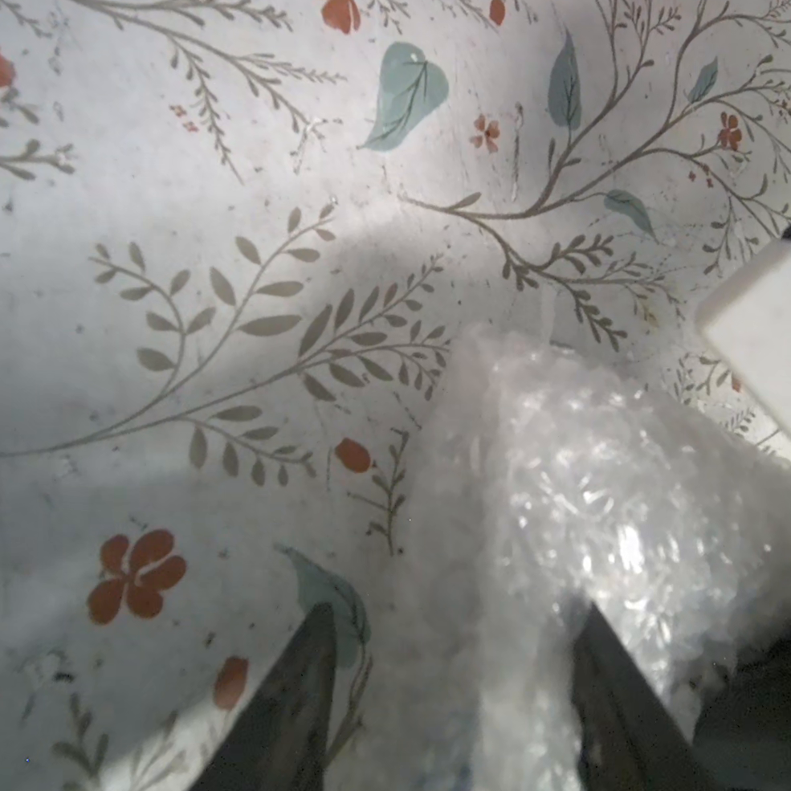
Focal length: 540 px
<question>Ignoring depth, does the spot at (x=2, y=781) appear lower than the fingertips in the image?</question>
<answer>Yes.</answer>
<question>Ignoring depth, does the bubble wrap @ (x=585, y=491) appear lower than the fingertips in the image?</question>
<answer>No.</answer>
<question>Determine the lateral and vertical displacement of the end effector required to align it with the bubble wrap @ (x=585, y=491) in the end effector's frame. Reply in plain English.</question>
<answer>0.025 m right and 0.020 m up should do it.</answer>
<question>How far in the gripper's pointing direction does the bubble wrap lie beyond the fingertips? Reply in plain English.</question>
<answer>The bubble wrap: 0.011 m.</answer>
